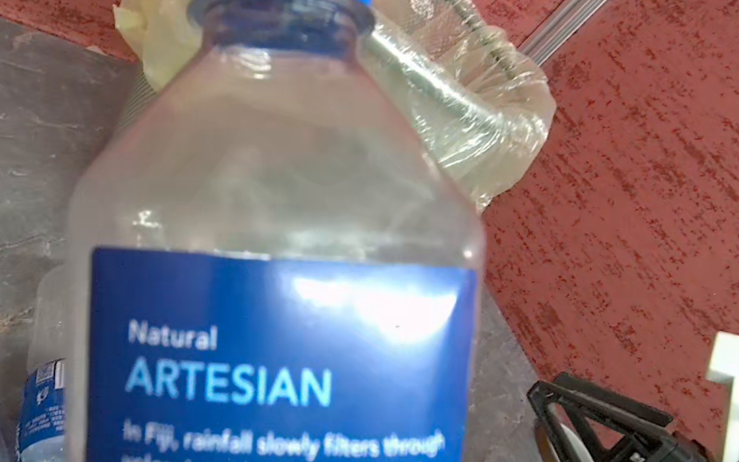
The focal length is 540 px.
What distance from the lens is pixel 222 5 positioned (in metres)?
0.076

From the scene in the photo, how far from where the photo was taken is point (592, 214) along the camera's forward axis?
34.74 inches

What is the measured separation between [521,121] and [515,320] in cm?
64.5

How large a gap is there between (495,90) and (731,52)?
1.755ft

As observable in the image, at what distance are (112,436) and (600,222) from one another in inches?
35.08

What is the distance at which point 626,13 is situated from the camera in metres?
0.892

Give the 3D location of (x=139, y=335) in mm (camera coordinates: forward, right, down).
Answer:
(55, -25, 11)

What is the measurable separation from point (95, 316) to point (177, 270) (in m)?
0.012

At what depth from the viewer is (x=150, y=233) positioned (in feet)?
0.185

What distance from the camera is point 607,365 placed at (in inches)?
33.10

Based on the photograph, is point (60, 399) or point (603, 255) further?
point (603, 255)

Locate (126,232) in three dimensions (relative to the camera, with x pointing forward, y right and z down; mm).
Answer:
(57, -28, 0)

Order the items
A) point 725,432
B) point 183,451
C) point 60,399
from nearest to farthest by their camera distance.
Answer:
point 183,451 → point 60,399 → point 725,432

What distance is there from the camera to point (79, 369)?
59 mm

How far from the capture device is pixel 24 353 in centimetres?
32.4

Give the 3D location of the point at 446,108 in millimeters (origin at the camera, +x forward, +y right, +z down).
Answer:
(280, 34, -56)

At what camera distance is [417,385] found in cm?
6.4

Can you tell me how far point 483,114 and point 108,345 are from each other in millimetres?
264

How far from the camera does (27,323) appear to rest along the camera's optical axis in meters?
0.338

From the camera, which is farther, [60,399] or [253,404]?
[60,399]

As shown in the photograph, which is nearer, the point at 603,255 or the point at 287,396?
the point at 287,396

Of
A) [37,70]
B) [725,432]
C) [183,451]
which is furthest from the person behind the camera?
[37,70]

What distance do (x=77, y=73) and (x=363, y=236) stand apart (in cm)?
58.7
